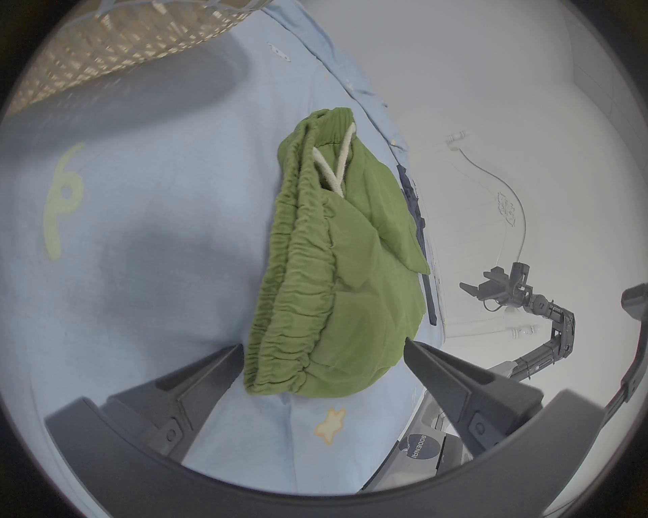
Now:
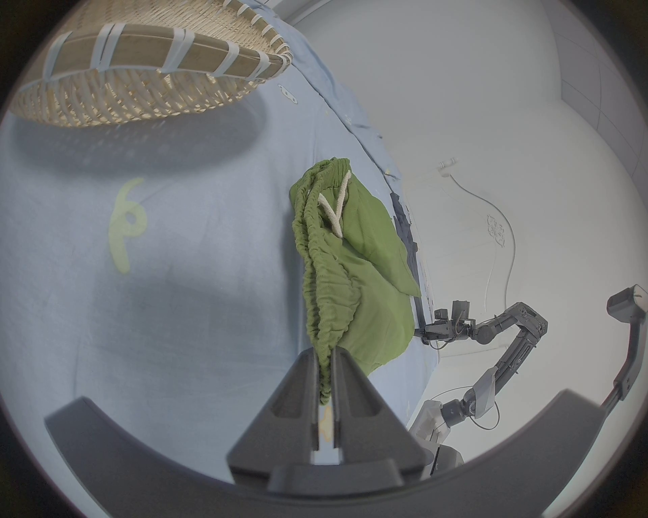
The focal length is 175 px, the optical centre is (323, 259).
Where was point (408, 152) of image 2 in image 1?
[415, 125]
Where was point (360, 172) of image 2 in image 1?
[364, 138]
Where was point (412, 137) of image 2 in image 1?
[419, 109]
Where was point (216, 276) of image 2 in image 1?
[166, 256]
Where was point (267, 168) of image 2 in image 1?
[246, 119]
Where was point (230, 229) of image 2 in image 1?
[187, 191]
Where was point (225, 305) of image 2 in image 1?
[179, 294]
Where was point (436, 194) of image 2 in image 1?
[444, 169]
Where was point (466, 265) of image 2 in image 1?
[475, 244]
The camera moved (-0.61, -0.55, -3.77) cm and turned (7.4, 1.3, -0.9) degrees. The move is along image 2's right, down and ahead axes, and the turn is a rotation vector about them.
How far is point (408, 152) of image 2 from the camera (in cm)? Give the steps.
Same point in image 1: (415, 125)
Lens distortion: too large to triangulate
Depth by eye ≈ 144.8 cm
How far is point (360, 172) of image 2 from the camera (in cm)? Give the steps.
Same point in image 1: (364, 138)
Lens distortion: too large to triangulate
Depth by eye ≈ 45.7 cm
